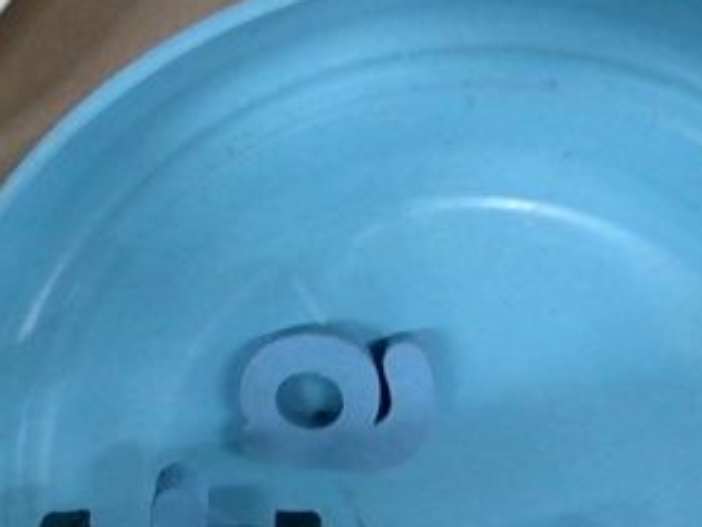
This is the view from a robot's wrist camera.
Report the depth value at the spot at 224,375. 17.5 cm
Calculate the distance from the spot at 101,1 to the spot at 693,171. 10.5 cm
Say how far the spot at 224,375 is from the spot at 422,470. 3.9 cm
Tell me if the spot at 693,171 is beyond 8 cm from the camera. Answer yes or no. Yes
How far does the camera sit from the spot at 249,219? 16.8 cm
The spot at 289,279 — depth? 17.1 cm
The spot at 236,332 closer than 10 cm to the lens? Answer yes or no. No
